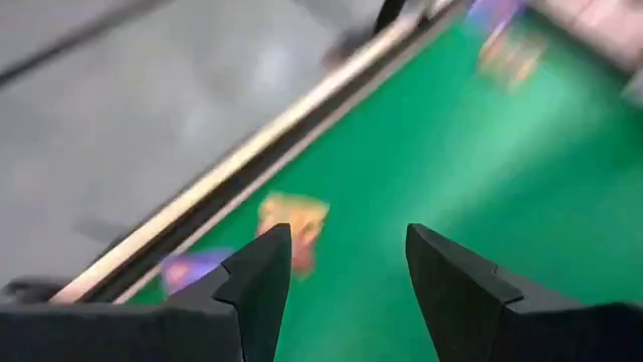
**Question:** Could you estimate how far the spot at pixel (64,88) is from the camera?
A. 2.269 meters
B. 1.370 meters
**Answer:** B.

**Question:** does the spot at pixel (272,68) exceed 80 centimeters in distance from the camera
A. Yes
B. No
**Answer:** A.

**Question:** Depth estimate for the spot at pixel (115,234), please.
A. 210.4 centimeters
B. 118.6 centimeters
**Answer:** B.

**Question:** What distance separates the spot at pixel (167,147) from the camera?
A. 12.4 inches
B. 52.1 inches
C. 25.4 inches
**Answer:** B.

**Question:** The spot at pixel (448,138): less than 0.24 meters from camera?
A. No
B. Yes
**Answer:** A.

